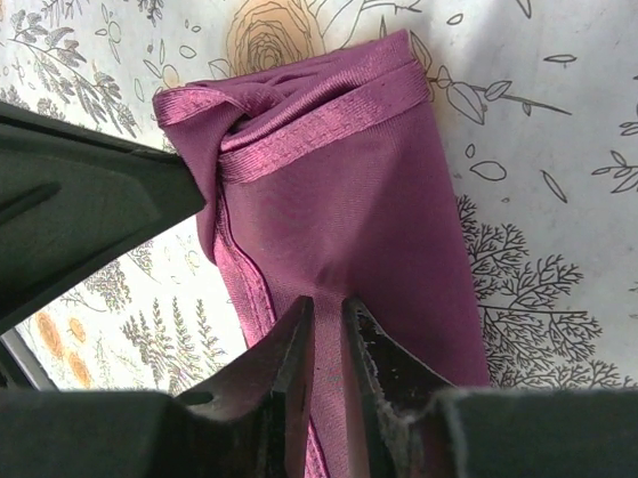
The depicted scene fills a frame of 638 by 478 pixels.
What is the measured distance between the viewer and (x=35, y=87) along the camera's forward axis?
253 mm

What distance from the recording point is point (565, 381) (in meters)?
0.119

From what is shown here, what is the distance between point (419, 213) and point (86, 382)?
30.7 cm

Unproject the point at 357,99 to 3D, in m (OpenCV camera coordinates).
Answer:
(0.009, -0.032, 0.113)

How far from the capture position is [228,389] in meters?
0.077

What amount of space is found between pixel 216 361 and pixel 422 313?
123 millimetres

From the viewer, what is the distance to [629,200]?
9.9cm

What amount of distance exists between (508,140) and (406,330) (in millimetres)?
56

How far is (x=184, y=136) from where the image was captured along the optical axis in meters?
0.131

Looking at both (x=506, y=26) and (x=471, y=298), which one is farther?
(x=471, y=298)

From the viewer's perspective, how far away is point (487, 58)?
109 millimetres

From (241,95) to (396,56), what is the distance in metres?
0.040

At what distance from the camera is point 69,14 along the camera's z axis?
21.2 cm

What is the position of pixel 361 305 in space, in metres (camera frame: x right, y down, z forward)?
(0.011, 0.018, 0.131)

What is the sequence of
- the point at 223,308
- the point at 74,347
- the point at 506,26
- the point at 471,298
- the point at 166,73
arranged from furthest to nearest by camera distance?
the point at 74,347 → the point at 223,308 → the point at 166,73 → the point at 471,298 → the point at 506,26

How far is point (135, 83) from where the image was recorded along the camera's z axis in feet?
0.646

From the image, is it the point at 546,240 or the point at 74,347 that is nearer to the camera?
the point at 546,240

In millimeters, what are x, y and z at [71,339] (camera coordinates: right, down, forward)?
(-167, 68, 333)

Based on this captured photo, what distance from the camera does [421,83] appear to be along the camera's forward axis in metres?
0.115

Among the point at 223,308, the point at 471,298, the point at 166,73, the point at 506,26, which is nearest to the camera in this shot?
the point at 506,26

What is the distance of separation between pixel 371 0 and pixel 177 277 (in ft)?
0.479

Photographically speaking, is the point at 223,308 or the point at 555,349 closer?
the point at 555,349

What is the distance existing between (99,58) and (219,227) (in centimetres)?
11.3
